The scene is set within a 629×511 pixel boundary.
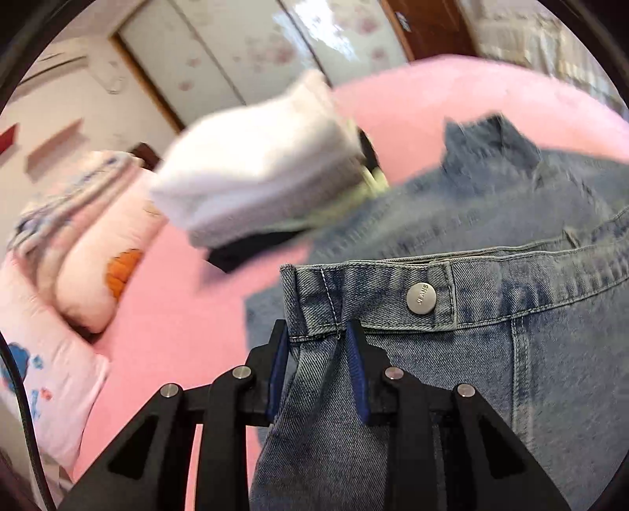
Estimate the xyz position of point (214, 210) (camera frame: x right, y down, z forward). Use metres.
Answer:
(-0.121, -0.071, 0.277)

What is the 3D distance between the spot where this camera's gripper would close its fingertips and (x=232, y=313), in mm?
150

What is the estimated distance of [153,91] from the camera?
136.5 centimetres

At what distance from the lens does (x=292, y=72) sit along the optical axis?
4.584ft

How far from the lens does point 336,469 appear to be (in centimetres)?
7.8

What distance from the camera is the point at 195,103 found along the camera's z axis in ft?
5.089

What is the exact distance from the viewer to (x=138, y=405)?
21.9 centimetres

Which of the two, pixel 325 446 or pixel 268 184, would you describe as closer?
pixel 325 446

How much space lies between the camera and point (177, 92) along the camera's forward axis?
1441mm

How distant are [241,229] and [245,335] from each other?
0.146m

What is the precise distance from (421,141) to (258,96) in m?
1.818

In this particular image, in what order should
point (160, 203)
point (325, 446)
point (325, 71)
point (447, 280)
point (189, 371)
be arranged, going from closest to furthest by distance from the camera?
point (325, 446) → point (447, 280) → point (189, 371) → point (160, 203) → point (325, 71)

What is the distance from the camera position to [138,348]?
0.992 feet

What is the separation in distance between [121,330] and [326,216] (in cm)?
47.0

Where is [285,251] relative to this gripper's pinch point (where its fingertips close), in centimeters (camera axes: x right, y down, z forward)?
(-3.1, -5.3, 15.2)

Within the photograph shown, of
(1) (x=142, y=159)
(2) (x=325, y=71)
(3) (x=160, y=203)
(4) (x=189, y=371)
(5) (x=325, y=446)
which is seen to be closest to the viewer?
(5) (x=325, y=446)

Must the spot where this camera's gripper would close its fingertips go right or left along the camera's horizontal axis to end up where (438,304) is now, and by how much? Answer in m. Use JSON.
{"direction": "right", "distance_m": 0.065}

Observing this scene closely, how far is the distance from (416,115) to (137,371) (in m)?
0.657

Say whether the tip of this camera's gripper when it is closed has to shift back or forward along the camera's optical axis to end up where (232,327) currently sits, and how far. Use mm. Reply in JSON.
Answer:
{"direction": "forward", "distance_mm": 106}

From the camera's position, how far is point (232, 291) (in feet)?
0.919

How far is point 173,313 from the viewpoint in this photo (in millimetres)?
311

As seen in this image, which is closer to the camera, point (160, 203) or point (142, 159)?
point (160, 203)

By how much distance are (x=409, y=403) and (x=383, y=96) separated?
76.6 centimetres

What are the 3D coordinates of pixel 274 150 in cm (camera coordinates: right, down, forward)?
(-3.9, -12.1, 22.8)

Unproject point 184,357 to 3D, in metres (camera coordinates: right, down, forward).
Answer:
(-0.148, 0.105, 0.238)

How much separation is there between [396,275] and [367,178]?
183mm

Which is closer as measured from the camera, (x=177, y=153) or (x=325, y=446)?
(x=325, y=446)
